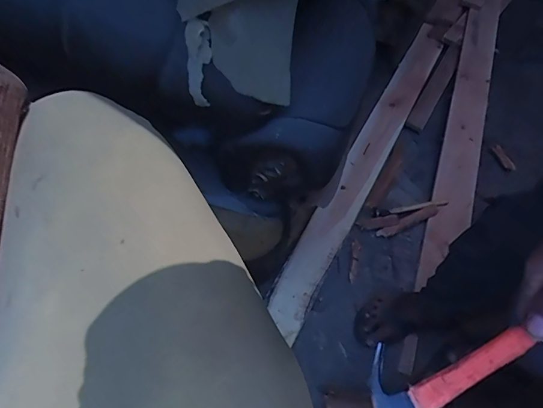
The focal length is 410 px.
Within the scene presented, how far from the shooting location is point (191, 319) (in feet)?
1.23

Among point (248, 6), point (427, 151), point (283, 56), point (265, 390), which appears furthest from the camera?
point (427, 151)

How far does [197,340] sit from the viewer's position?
14.37 inches

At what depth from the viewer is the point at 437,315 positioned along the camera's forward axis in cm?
99.8

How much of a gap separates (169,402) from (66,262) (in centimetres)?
18.0

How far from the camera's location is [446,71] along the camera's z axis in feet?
5.30

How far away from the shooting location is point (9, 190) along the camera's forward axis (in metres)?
0.50

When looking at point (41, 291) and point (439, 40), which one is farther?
point (439, 40)

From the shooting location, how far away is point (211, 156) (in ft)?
2.59

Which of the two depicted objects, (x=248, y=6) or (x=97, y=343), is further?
(x=248, y=6)

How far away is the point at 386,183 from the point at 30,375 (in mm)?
1115

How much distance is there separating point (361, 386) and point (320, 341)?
5.34 inches

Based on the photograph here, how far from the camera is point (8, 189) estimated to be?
0.51 metres

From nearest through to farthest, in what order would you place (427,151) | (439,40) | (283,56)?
1. (283,56)
2. (427,151)
3. (439,40)

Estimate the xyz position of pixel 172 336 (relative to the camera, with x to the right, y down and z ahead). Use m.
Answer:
(-0.087, 0.116, 0.364)

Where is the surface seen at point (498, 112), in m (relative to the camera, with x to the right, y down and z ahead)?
(0.800, -0.321, 1.462)

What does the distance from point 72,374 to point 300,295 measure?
0.74 m

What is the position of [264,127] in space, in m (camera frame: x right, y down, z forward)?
(-0.011, -0.125, 0.684)

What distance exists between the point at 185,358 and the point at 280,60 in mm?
472

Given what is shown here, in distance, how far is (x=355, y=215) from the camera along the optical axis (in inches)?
47.83

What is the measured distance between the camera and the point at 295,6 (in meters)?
0.62

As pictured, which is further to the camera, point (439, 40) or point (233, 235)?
point (439, 40)

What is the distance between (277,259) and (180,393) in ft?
2.52
